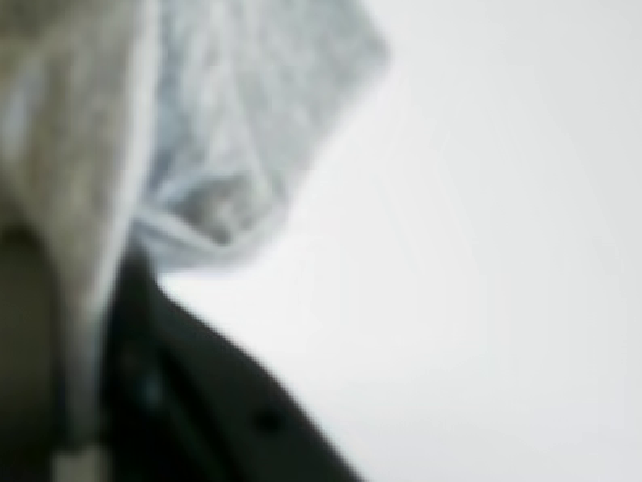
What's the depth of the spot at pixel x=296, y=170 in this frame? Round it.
Around 12 cm.
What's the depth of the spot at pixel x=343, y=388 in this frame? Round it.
Around 12 cm.
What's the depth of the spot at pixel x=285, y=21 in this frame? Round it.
Around 12 cm.
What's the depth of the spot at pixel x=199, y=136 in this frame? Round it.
Around 11 cm.
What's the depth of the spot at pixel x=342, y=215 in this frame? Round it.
Around 12 cm.
